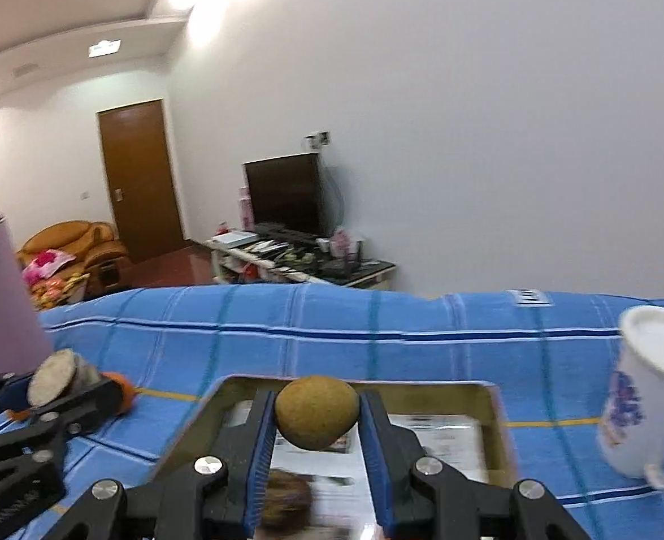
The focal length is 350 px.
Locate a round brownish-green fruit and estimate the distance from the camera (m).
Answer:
[317,411], 0.099 m

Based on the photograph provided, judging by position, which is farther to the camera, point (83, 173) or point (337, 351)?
point (83, 173)

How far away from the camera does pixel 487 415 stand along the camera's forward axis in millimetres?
214

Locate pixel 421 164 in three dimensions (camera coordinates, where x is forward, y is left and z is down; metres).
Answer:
(1.369, -0.373, -0.444)

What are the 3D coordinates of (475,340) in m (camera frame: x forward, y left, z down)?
(0.270, -0.121, 0.056)

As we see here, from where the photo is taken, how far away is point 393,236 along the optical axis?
161.1 centimetres

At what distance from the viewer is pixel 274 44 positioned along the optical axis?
1875mm

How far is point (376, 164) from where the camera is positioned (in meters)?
1.56

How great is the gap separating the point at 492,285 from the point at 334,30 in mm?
1431

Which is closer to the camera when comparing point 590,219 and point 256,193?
point 590,219

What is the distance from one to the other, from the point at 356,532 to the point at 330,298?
213 mm

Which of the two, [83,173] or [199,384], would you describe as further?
[83,173]

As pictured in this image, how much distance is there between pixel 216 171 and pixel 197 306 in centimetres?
301.2

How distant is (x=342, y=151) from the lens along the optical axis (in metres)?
1.71

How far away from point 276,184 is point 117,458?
6.291ft

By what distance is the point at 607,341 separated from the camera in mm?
237

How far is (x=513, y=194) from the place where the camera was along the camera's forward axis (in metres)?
1.09

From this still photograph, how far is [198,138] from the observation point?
126.59 inches
